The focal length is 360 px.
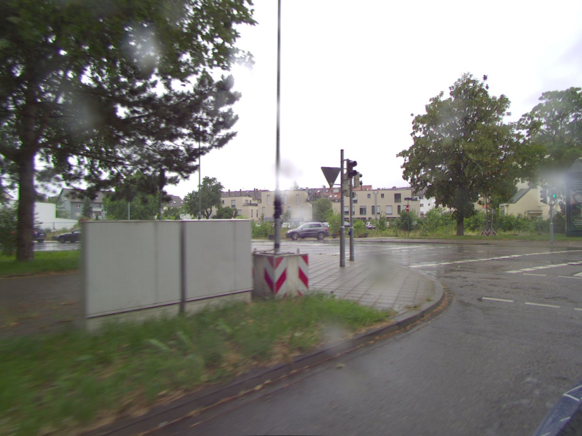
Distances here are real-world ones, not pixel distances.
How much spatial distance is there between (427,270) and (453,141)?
64.0 feet

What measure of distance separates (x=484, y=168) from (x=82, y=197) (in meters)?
24.7

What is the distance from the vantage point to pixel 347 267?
33.4ft

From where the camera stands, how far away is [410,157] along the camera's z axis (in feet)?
106

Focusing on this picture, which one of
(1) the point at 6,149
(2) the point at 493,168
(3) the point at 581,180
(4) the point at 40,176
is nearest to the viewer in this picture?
(1) the point at 6,149

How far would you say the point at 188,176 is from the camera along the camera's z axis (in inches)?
476

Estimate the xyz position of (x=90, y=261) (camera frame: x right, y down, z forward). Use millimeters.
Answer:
(-2307, 474, 4106)

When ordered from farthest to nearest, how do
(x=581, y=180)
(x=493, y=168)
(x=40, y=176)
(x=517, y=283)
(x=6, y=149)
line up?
(x=493, y=168) → (x=581, y=180) → (x=40, y=176) → (x=6, y=149) → (x=517, y=283)

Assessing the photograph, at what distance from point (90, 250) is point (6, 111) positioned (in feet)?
37.2

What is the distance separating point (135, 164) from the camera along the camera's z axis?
521 inches

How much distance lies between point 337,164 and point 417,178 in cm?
2089

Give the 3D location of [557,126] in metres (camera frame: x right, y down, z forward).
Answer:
(21.71, -7.17, 29.81)

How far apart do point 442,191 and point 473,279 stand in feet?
73.0

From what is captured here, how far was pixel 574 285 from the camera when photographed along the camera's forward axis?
7.92 metres

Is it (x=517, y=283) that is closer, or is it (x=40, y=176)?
(x=517, y=283)

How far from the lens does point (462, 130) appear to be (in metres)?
28.8

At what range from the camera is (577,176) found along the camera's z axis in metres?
25.2

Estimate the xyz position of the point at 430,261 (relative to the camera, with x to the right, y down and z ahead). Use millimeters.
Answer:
(4817, 1431, 12579)

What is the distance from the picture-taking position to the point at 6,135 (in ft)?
39.3

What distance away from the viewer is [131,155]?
11.0 m

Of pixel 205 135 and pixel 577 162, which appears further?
pixel 577 162

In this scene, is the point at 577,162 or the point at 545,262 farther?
the point at 577,162

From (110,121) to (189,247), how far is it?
5.16 metres
